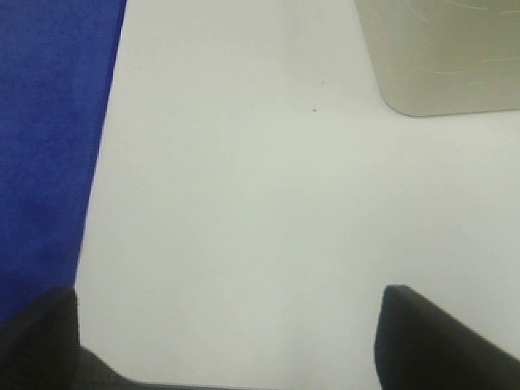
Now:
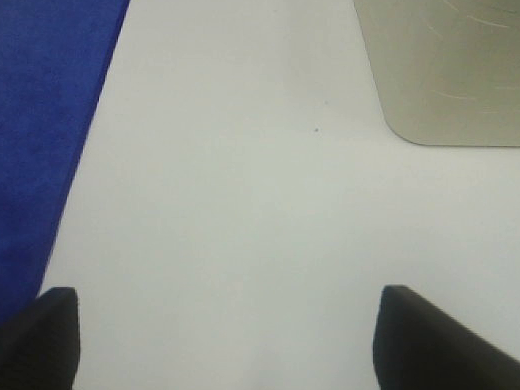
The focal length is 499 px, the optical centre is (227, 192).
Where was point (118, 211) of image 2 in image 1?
[136, 206]
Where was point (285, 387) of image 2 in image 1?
[297, 354]
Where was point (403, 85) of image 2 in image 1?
[395, 63]
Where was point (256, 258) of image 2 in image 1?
[264, 240]
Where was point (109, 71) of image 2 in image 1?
[115, 70]
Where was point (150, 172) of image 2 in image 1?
[162, 166]
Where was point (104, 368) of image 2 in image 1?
[137, 348]
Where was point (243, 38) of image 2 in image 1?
[240, 23]
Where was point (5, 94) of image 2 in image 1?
[22, 102]
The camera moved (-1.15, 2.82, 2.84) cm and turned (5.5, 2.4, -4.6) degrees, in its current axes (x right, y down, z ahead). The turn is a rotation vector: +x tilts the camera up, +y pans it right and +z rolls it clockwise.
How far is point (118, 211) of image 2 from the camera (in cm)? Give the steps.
Match in image 1: (136, 206)
Lens distortion: small
With the camera's turn undone = (136, 206) rotated by (-5.5, -2.4, 4.6) degrees = (111, 246)
Parallax in y = 246 - 211 = 35 px
Pixels from centre = 246 - 192 = 54 px
Depth = (focal length × move down - pixels from centre × move ahead) / parallax = (499 × 2.82 - 54 × 2.84) / 35 = (1407.18 - 153.36) / 35 = 1253.82 / 35 = 35.8 cm
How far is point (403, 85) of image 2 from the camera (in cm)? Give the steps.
Match in image 1: (395, 63)
Lens distortion: small
With the camera's turn undone = (395, 63) rotated by (-5.5, -2.4, 4.6) degrees = (377, 127)
Parallax in y = 127 - 85 = 42 px
Pixels from centre = 127 - 192 = -65 px
Depth = (focal length × move down - pixels from centre × move ahead) / parallax = (499 × 2.82 - (-65) × 2.84) / 42 = (1407.18 - (-184.6)) / 42 = 1591.78 / 42 = 37.9 cm
